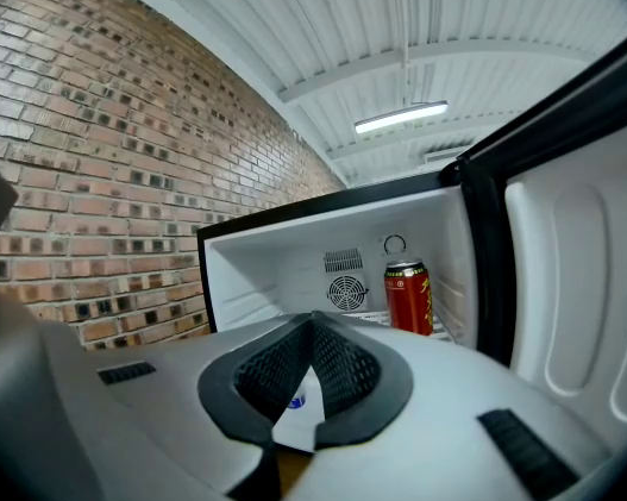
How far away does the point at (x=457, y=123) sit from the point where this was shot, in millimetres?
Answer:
1904 mm.
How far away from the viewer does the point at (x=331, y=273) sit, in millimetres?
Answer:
416 mm or so.
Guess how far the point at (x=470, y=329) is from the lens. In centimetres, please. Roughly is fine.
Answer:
Approximately 16 cm.
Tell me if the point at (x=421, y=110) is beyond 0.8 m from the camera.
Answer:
yep
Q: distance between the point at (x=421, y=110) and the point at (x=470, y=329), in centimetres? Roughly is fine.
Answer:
My estimate is 218 cm.
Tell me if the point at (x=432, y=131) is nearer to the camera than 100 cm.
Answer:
nope
